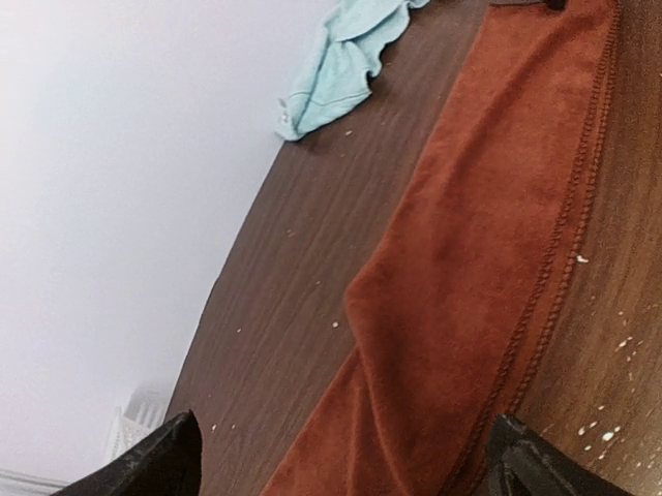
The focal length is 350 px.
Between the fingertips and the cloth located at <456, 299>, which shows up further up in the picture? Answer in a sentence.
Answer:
The cloth located at <456, 299> is further up in the picture.
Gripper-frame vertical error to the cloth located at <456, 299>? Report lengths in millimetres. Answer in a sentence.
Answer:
The TCP, moving up or down in gripper coordinates to center on the cloth located at <456, 299>, needs to go 29 millimeters down.
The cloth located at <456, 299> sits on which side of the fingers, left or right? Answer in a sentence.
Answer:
Relative to the end effector, the cloth located at <456, 299> falls on the right.
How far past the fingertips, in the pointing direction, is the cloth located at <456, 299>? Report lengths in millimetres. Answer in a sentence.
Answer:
In the pointing direction, the distance still to close between the jaws and the cloth located at <456, 299> is 129 millimeters.
